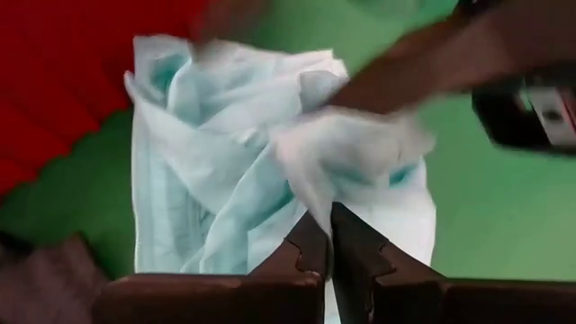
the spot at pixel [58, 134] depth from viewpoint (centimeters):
24.6
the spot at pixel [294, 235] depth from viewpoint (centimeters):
7.6
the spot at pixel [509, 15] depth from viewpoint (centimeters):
7.1
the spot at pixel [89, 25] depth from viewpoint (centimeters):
21.0
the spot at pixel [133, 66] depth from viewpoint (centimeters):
26.7
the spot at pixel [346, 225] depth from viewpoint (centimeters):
8.4
